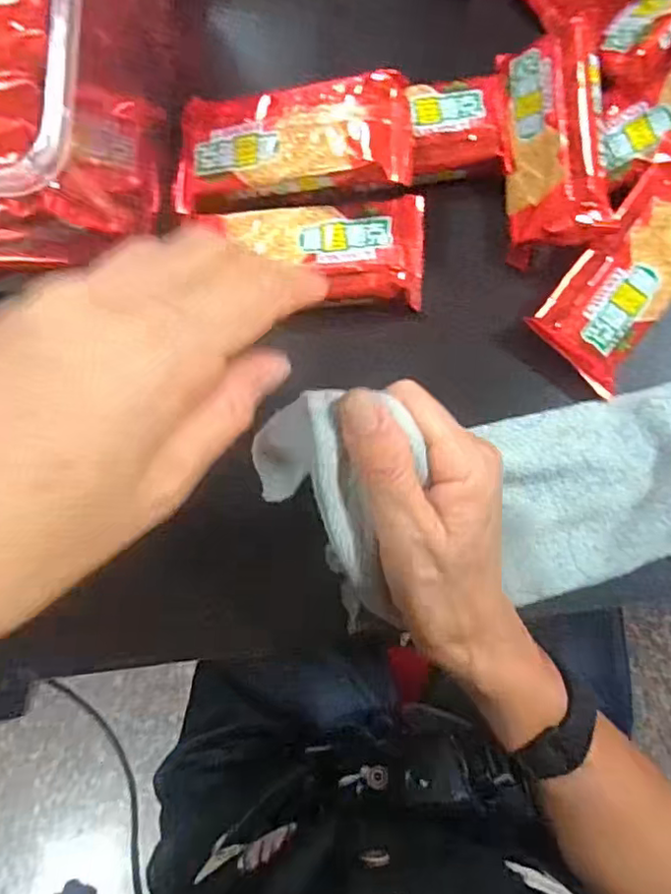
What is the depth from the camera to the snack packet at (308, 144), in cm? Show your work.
Opposite edges: (178, 159), (412, 126)
Actual size across the line of sight ≈ 12.0 cm
Size in the image = sqrt((412 - 178)^2 + (159 - 126)^2) = 236 px
Focal length ≈ 610 px
Distance = focal length * actual size / size in the image = 610 * 12.0 / 236 = 31.0 cm
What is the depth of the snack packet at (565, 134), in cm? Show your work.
Opposite edges: (545, 34), (565, 247)
Actual size across the line of sight ≈ 11.2 cm
Size in the image = sqrt((565 - 545)^2 + (247 - 34)^2) = 214 px
Distance = focal length * actual size / size in the image = 610 * 11.2 / 214 = 31.9 cm
